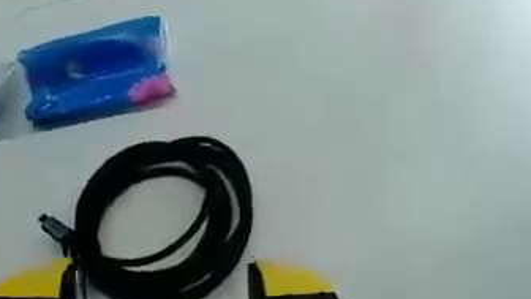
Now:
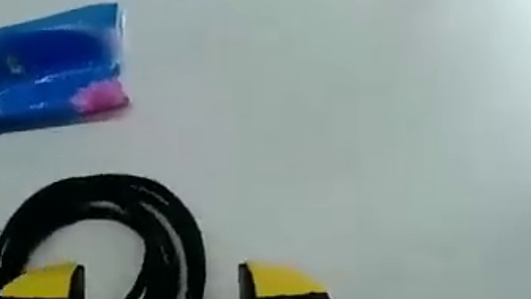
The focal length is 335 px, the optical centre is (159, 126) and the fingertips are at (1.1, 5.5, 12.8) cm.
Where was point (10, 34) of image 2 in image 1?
[70, 43]
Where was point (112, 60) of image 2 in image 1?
[158, 61]
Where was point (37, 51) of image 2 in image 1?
[93, 57]
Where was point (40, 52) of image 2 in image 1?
[96, 58]
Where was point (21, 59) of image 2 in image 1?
[80, 64]
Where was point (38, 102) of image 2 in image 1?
[97, 97]
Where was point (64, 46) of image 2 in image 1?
[116, 52]
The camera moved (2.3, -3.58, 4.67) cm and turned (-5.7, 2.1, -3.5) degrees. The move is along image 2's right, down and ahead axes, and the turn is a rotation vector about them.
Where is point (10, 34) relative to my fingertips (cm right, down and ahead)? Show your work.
In image 1: (70, 43)
Lens distortion: too large to triangulate
Depth by eye ≈ 21.0 cm
Right of the camera ≈ -10.4 cm
Down from the camera ≈ -6.4 cm
Offset = (right, down, depth) - fingertips = (-10.4, -6.4, 21.0) - (1.1, 5.5, 12.8) = (-11.5, -11.9, 8.2) cm
Between the fingers? no
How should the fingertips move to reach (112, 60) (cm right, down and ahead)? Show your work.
In image 1: (158, 61)
Lens distortion: small
Corrected for the turn = (158, 61) rotated by (5.7, -2.1, 3.5) degrees = (151, 25)
Parallax in x = 151 - 112 = 39 px
Pixels from centre = 151 - 159 = -8 px
Depth = (focal length · move right - pixels from centre · move ahead) / parallax = (335 · 2.3 - (-8) · 4.67) / 39 = (770.5 - (-37.36)) / 39 = 807.86 / 39 = 20.7 cm
Right of the camera = (x - centre x) · depth / focal length = (112 - 159) · 20.7 / 335 = -2.9 cm
Down from the camera = (y - centre y) · depth / focal length = (60 - 126) · 20.7 / 335 = -4.1 cm
Offset = (right, down, depth) - fingertips = (-2.9, -4.1, 20.7) - (1.1, 5.5, 12.8) = (-4.0, -9.6, 7.9) cm
Between the fingers? no
